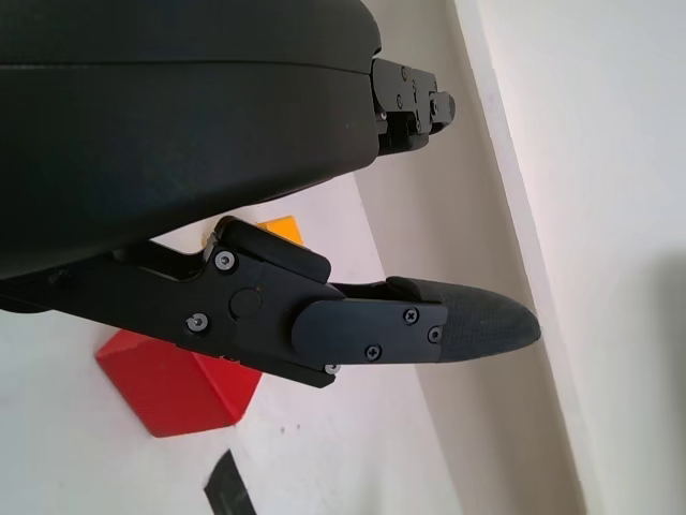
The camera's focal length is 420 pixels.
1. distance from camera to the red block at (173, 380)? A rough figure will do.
16 centimetres
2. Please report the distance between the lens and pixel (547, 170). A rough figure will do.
61 centimetres
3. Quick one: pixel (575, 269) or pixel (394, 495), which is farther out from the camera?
Pixel (575, 269)
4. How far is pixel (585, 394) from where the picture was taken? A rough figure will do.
68 centimetres
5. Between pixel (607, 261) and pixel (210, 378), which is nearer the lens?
Pixel (210, 378)
